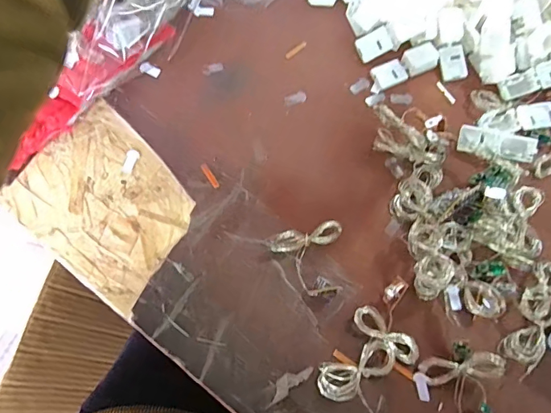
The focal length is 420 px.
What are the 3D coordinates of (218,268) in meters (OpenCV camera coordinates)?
(-0.041, 0.044, 0.300)

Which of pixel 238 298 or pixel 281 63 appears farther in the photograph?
pixel 281 63

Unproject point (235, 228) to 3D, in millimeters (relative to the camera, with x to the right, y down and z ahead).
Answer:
(-29, 16, 310)

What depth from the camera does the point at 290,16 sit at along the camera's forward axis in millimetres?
366

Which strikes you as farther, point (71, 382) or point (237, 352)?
point (71, 382)

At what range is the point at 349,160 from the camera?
32.7 centimetres

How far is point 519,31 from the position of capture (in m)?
0.341

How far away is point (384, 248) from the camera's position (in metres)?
0.306

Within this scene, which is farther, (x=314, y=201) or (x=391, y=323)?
(x=314, y=201)

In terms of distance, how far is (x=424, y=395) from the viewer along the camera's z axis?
27.5 centimetres

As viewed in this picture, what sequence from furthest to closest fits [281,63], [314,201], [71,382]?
[71,382]
[281,63]
[314,201]

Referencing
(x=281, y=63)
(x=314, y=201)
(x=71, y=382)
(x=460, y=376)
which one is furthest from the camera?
(x=71, y=382)

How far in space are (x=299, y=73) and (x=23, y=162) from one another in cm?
22.7

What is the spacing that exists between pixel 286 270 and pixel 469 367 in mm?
133

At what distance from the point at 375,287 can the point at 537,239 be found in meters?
0.123

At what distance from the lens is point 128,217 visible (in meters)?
0.310

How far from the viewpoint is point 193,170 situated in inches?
12.63

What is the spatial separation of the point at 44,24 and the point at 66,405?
0.483 meters

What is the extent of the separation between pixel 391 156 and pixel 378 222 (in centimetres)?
5.5

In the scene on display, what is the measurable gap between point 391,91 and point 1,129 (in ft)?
0.905

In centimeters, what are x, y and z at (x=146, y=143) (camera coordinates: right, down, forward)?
(-10.1, -5.0, 32.8)

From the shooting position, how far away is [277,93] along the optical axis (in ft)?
1.125

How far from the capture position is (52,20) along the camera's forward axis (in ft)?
0.762
